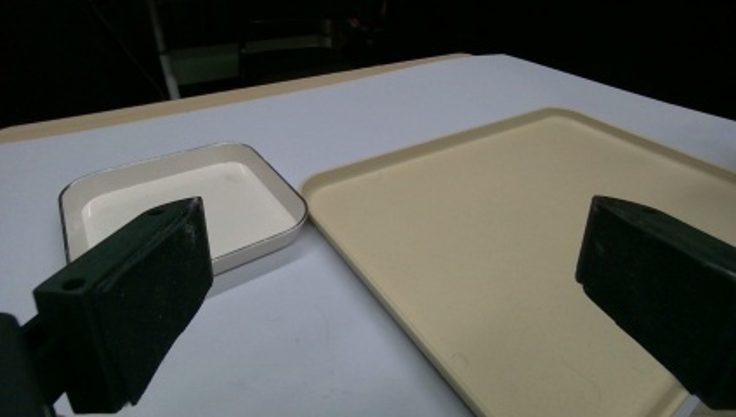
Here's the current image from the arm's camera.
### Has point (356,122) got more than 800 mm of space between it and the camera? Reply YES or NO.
NO.

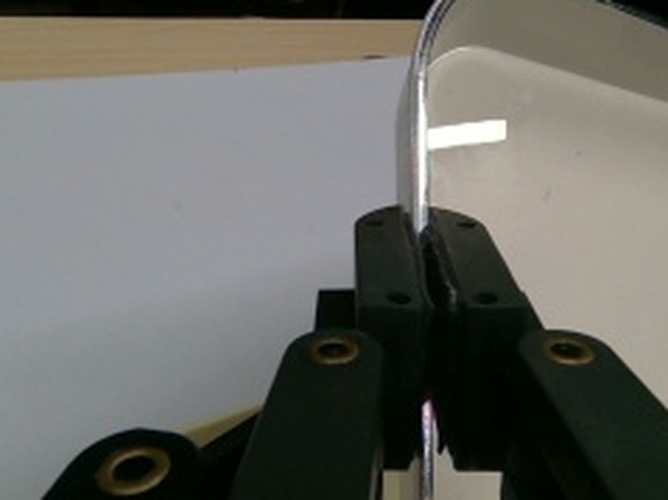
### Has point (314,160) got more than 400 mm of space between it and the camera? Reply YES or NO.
NO.

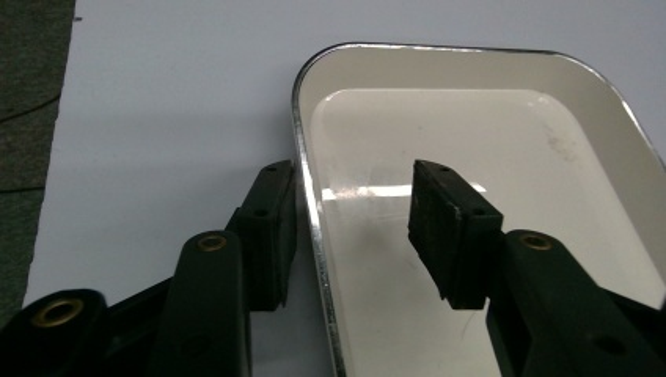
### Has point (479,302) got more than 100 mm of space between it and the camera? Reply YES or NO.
NO.

